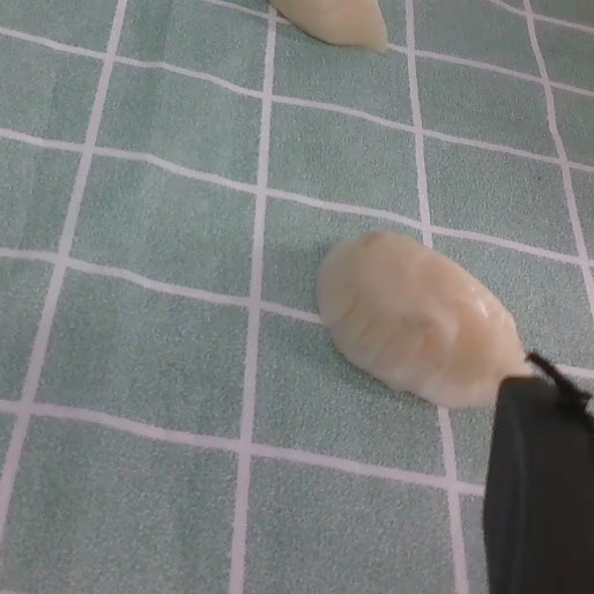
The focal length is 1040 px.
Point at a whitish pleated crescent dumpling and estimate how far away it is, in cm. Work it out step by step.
Location: (414, 319)
Endpoints: (386, 385), (458, 265)
Apparent size = √((458 − 386)² + (385 − 265)²) = 140 px
True size ≈ 3.6 cm
Distance from the camera = focal length × true size ÷ apparent size = 1040 × 3.6 ÷ 140 = 26.7 cm
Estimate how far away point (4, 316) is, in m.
0.236
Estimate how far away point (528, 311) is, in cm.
28.1
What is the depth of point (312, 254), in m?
0.274
